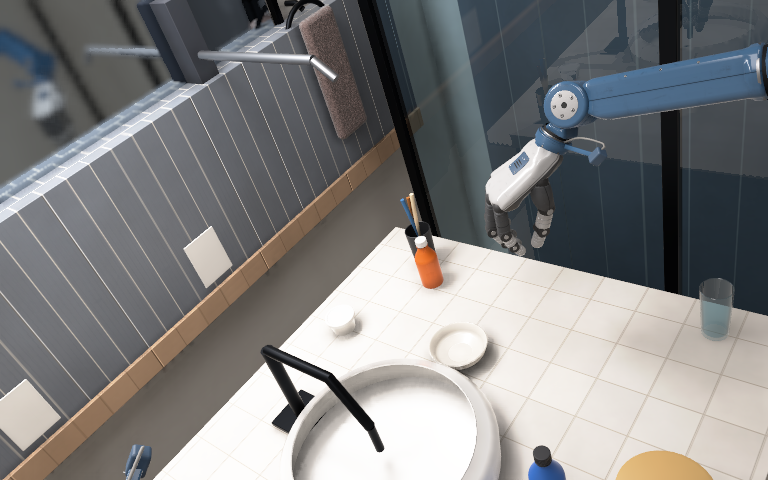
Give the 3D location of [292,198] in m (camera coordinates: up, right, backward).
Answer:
(0.123, -0.270, -1.948)

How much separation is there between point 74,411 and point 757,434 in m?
1.429

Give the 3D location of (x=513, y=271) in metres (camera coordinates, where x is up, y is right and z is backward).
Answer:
(-0.077, 0.318, -1.617)

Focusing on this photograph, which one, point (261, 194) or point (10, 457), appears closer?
point (10, 457)

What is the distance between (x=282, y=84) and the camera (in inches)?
72.13

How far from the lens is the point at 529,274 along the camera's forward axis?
1593 mm

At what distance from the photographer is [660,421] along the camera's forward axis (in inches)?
47.21

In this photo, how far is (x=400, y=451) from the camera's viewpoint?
4.213 ft

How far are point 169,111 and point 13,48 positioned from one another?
0.343 m

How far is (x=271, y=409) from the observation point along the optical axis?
147.6 centimetres

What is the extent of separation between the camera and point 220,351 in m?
1.982

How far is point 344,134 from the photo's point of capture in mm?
2013

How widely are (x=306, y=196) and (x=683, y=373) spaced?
1.154 metres

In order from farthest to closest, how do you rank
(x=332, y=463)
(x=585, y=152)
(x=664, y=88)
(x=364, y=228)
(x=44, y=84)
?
(x=364, y=228) → (x=44, y=84) → (x=332, y=463) → (x=585, y=152) → (x=664, y=88)

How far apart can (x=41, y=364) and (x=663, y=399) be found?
130.2cm

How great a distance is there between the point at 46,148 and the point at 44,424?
2.039 ft

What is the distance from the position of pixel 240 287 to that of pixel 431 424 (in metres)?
0.766

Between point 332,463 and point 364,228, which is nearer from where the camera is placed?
point 332,463

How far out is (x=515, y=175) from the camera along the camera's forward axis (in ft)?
3.837

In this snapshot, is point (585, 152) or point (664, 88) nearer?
point (664, 88)

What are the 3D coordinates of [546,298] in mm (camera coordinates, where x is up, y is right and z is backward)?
(-135, 374, -1516)

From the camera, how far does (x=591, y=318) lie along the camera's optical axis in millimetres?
1433

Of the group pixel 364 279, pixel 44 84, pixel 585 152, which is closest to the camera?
pixel 585 152
